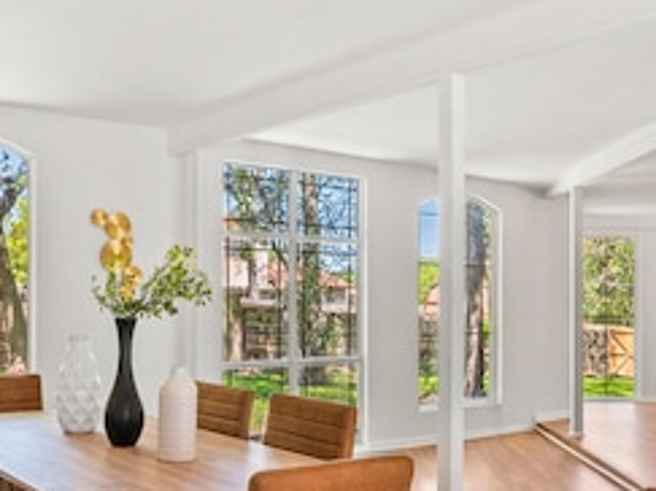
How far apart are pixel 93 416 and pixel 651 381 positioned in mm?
9273

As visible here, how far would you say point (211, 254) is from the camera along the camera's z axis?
6.25 m

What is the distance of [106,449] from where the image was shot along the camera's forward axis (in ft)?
9.12

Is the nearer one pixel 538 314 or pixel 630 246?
pixel 538 314

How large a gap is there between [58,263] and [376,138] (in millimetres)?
2504

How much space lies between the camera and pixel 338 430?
9.42 ft

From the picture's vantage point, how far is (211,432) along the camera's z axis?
322cm

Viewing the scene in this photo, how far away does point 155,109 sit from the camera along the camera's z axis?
5400 millimetres

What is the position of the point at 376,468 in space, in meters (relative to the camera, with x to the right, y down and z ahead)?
(0.10, 0.49, 1.85)

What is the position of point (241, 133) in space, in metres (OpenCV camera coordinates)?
(-0.55, -0.69, 5.32)

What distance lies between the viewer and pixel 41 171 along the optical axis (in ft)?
17.7

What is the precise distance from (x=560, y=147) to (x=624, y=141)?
1.52 feet

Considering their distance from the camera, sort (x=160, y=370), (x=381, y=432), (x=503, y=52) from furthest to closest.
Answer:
(x=381, y=432)
(x=160, y=370)
(x=503, y=52)

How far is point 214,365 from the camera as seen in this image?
6062 mm

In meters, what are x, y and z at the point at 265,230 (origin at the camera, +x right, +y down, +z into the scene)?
(-0.50, -0.10, 6.68)

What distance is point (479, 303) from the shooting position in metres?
8.22

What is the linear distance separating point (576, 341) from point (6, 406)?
5551mm

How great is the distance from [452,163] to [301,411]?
1.45 m

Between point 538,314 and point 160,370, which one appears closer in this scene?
point 160,370

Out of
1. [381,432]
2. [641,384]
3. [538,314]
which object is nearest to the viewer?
[381,432]

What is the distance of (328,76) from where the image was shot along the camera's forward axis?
454 centimetres

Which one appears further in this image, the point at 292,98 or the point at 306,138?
the point at 306,138

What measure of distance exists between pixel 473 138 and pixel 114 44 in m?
3.09
